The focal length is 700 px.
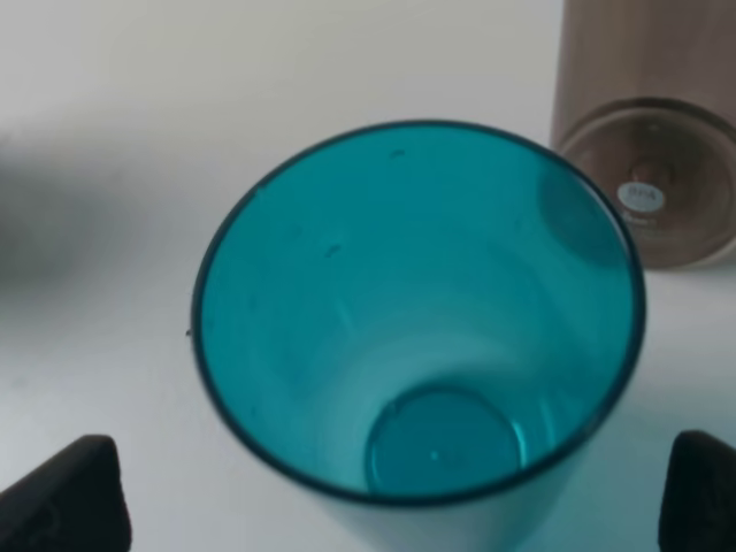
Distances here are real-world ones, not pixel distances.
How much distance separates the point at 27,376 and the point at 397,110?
165 mm

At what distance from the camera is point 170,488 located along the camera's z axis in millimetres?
212

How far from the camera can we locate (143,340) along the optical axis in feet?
0.790

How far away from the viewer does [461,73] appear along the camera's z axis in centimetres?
28.2

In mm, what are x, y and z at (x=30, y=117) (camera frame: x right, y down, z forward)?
(-145, -68, 302)

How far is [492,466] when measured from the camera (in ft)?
0.689

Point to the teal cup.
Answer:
(418, 311)

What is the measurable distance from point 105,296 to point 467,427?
0.136 m

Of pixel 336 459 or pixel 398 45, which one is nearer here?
pixel 336 459

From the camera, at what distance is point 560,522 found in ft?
0.653

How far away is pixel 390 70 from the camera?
286mm

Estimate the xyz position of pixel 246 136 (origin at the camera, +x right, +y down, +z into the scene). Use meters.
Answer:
(-0.049, -0.056, 0.279)

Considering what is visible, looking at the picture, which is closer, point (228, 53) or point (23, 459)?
point (23, 459)

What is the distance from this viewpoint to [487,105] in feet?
0.894

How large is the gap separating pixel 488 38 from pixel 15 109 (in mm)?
204

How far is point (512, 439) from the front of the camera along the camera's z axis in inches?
8.36

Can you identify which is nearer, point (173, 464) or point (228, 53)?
point (173, 464)

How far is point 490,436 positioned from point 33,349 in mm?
159
